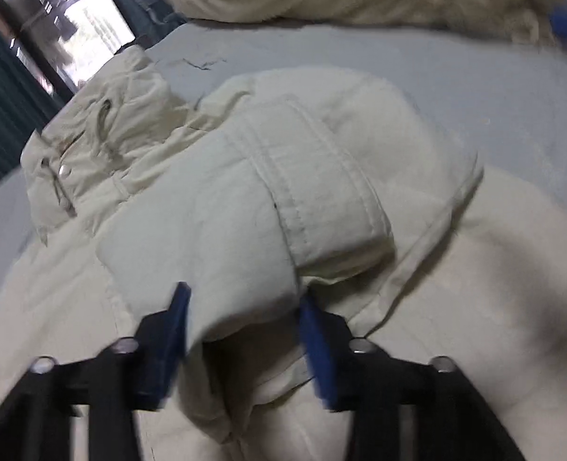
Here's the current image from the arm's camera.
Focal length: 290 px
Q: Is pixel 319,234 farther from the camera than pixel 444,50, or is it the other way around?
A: Pixel 444,50
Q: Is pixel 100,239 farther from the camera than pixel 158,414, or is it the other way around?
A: Pixel 100,239
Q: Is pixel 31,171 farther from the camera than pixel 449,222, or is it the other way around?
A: Pixel 31,171
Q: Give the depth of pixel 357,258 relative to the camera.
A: 120 mm
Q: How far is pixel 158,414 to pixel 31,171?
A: 332 mm
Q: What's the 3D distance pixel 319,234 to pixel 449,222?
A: 89 mm
